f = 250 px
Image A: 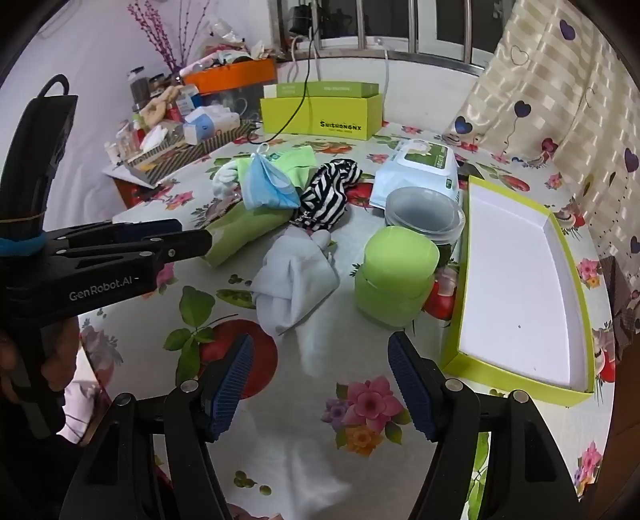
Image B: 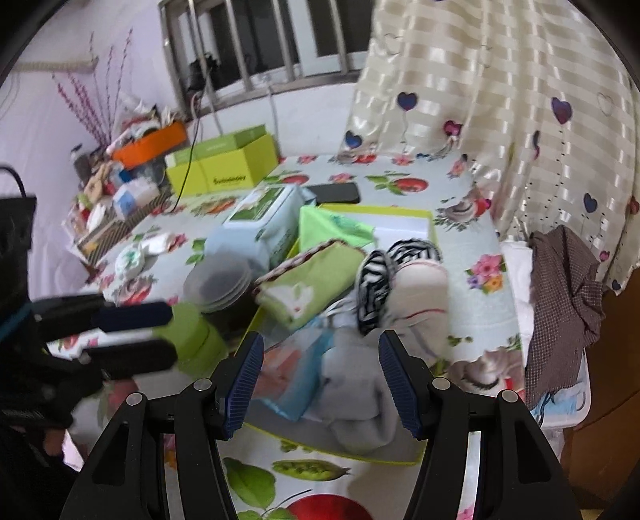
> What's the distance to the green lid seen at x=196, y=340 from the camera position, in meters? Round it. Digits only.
0.18
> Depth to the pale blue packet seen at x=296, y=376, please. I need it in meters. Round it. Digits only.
0.15
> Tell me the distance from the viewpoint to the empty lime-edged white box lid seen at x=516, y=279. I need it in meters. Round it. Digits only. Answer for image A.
0.20
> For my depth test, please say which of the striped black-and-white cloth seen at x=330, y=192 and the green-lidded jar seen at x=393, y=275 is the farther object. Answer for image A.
striped black-and-white cloth
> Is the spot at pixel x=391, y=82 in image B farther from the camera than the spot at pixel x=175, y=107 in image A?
No
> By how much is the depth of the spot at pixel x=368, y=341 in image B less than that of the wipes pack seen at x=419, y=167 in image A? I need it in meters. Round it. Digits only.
0.06
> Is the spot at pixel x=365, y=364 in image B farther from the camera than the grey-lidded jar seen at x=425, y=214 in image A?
No
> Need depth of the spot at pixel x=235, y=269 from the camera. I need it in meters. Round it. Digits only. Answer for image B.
0.22
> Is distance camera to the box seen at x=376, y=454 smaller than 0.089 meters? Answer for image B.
No
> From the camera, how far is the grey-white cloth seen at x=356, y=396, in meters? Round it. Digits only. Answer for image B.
0.14
